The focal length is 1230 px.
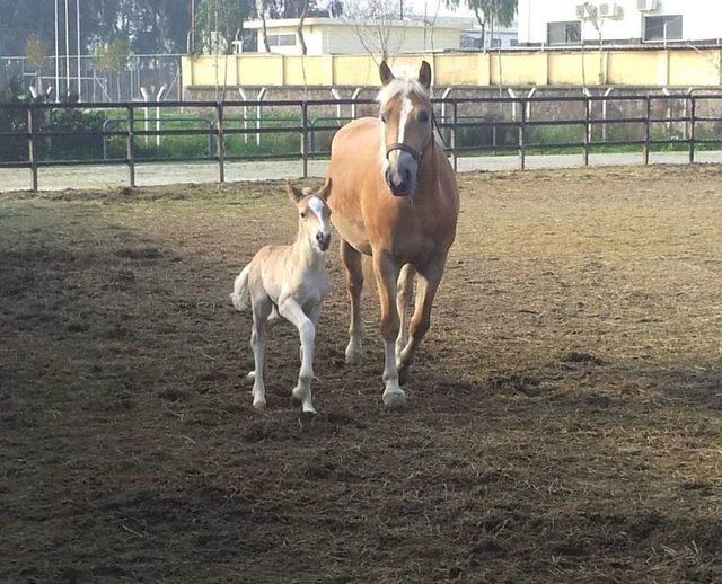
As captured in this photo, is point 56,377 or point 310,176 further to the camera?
point 310,176

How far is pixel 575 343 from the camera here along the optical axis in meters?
8.02

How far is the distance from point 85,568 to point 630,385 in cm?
367

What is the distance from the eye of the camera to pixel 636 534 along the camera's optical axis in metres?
4.56

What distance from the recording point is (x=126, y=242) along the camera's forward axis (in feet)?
42.0

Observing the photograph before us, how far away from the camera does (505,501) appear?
4918 mm

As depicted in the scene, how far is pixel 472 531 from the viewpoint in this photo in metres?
4.57

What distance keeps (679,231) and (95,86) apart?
4787 centimetres

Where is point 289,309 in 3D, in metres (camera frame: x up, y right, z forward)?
(-0.09, -0.37, 6.30)

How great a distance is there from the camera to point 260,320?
261 inches

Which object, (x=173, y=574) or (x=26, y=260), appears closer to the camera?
(x=173, y=574)

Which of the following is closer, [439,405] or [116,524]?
[116,524]

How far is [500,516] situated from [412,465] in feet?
2.54

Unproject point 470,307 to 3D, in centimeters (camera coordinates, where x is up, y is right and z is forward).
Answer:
(-12, 84, 936)

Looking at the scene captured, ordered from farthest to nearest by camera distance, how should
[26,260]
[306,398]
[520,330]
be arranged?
[26,260] > [520,330] > [306,398]

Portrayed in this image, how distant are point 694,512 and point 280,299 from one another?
2491 mm

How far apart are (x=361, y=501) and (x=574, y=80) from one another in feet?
123

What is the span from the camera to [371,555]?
4348mm

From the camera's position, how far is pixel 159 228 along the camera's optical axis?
46.3ft

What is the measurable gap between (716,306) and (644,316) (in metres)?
0.71

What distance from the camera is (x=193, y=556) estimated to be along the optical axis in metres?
4.36

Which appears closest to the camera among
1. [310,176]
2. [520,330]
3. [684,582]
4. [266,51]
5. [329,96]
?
[684,582]

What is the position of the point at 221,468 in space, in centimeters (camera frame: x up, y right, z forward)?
(-77, -61, 538)
